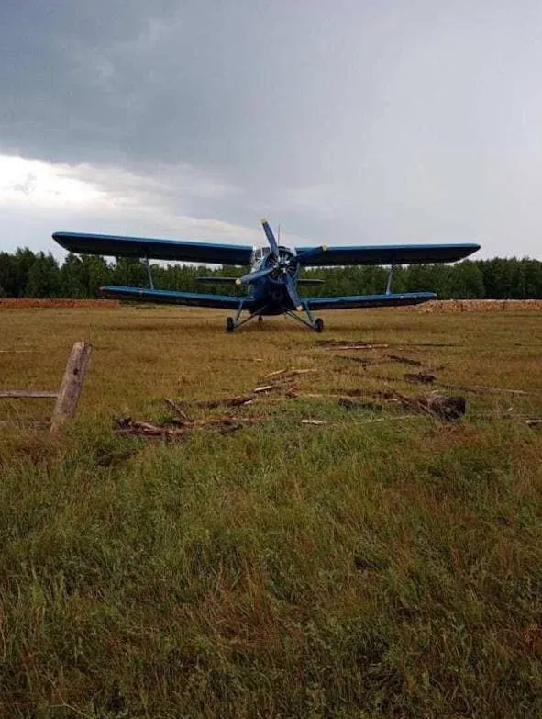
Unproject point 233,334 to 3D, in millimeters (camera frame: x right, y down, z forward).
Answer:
(-1221, -804, 16688)

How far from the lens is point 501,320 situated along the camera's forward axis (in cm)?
2520

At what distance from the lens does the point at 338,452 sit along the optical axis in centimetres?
430

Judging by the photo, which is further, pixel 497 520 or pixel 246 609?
pixel 497 520

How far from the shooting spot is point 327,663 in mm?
2020

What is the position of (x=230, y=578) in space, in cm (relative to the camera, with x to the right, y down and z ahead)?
(-21, 112, 263)

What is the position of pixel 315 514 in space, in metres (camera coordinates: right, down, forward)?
(0.28, 0.96, 3.18)

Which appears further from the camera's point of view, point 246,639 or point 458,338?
point 458,338

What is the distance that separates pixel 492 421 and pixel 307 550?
9.64ft

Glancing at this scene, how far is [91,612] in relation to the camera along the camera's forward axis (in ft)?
7.71

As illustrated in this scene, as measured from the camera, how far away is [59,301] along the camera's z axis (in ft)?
162

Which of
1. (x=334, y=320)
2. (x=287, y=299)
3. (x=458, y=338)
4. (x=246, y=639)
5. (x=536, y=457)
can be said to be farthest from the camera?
(x=334, y=320)

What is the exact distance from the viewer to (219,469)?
3.91 m

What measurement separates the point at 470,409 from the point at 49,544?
4.46 m

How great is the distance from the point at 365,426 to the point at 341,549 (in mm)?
2073

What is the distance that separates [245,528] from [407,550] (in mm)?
923

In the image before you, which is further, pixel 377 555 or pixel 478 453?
pixel 478 453

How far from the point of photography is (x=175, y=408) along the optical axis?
5.68 metres

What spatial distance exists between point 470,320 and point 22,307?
3685cm

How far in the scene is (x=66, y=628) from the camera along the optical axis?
228cm

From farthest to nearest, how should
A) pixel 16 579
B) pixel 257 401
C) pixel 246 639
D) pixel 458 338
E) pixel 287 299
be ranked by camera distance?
1. pixel 287 299
2. pixel 458 338
3. pixel 257 401
4. pixel 16 579
5. pixel 246 639

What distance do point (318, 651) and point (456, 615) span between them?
0.65 m

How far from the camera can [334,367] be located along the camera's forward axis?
359 inches
